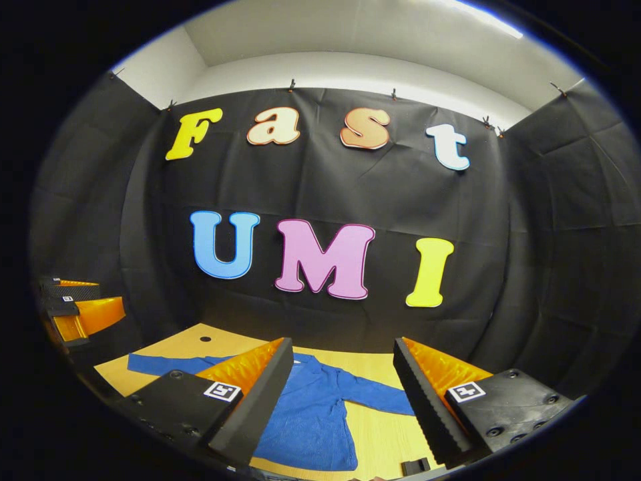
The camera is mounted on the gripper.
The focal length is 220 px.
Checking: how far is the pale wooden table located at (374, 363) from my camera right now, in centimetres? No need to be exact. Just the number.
70
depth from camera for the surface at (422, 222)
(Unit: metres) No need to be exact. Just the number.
0.83
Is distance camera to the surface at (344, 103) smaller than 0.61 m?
no
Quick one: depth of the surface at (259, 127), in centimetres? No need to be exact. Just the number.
91
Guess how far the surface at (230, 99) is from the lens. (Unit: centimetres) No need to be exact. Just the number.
91
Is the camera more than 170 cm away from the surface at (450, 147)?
no
